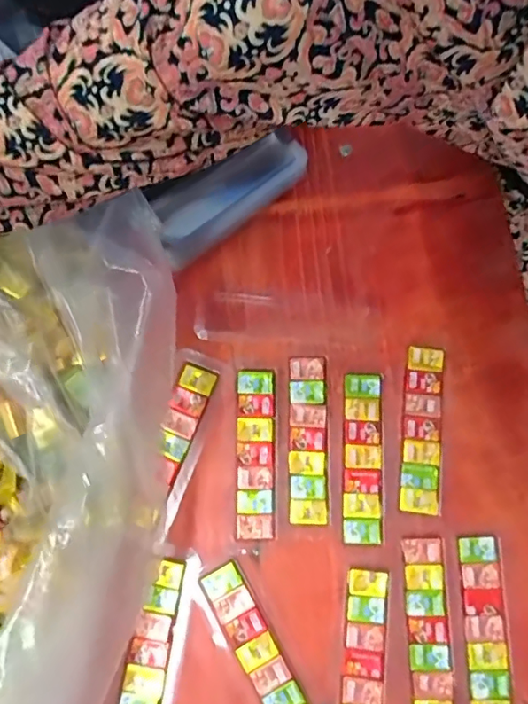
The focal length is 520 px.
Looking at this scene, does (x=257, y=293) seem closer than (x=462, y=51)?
No

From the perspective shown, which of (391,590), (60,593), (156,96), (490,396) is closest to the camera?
(156,96)

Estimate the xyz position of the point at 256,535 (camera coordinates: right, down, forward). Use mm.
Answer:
(-5, 128, 361)

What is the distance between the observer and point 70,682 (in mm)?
294

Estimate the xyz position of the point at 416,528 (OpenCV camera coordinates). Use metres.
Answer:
(0.108, 0.124, 0.363)

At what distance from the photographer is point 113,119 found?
0.231m

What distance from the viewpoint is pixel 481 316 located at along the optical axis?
40.2 cm

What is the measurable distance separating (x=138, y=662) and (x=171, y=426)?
0.518ft

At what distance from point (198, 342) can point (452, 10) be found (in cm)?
25.7

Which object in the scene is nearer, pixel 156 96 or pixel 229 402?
pixel 156 96

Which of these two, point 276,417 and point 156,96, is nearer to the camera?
point 156,96

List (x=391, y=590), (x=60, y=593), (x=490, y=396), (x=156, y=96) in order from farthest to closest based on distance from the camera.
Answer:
(x=490, y=396) > (x=391, y=590) > (x=60, y=593) > (x=156, y=96)

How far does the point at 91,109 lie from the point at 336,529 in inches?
11.66

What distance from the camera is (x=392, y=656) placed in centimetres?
34.6

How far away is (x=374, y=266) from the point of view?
408 millimetres

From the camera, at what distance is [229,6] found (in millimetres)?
201

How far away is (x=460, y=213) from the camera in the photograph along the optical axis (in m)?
0.418

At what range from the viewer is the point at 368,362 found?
1.272 ft

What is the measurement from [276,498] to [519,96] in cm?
27.6

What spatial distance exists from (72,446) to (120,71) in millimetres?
231

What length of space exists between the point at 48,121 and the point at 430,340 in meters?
0.293

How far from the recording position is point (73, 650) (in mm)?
299

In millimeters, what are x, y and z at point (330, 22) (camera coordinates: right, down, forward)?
(27, -135, 212)
